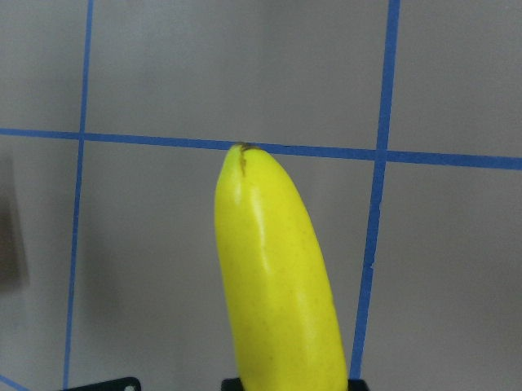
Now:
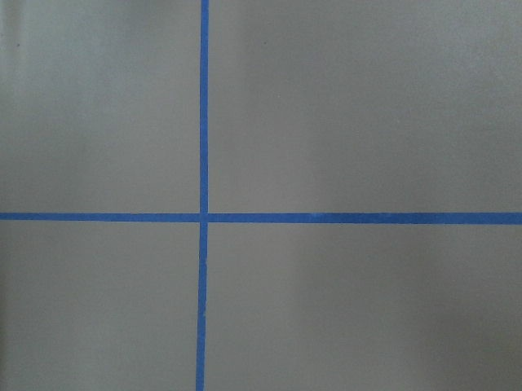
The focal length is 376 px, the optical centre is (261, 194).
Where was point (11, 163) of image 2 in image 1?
[132, 80]
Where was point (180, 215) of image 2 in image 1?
[348, 151]
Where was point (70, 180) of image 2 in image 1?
[206, 102]
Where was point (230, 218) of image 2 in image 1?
[418, 159]
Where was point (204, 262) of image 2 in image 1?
[376, 208]
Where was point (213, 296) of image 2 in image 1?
[385, 247]
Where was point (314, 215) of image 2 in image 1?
out of view
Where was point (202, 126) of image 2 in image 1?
[389, 44]
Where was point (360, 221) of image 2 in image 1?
out of view
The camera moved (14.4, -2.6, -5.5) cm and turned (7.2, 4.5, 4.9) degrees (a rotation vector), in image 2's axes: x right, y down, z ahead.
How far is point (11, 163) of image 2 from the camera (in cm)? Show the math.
Same point in image 1: (132, 80)
Lens distortion: small
With the camera's turn undone = (132, 80) rotated by (-7.2, -4.5, -4.9) degrees = (95, 140)
Parallax in x = 95 − 11 = 84 px
Pixels from centre = 95 − 261 = -166 px
Depth = (focal length × move right − pixels from centre × move ahead) ÷ parallax = (376 × 14.4 − (-166) × (-5.5)) ÷ 84 = (5414.4 − 913) ÷ 84 = 4501.4 ÷ 84 = 53.6 cm
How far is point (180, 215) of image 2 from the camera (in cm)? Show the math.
Same point in image 1: (348, 151)
Lens distortion: small
With the camera's turn undone = (348, 151) rotated by (-7.2, -4.5, -4.9) degrees = (315, 193)
Parallax in x = 315 − 180 = 135 px
Pixels from centre = 315 − 261 = 54 px
Depth = (focal length × move right − pixels from centre × move ahead) ÷ parallax = (376 × 14.4 − 54 × (-5.5)) ÷ 135 = (5414.4 − (-297)) ÷ 135 = 5711.4 ÷ 135 = 42.3 cm
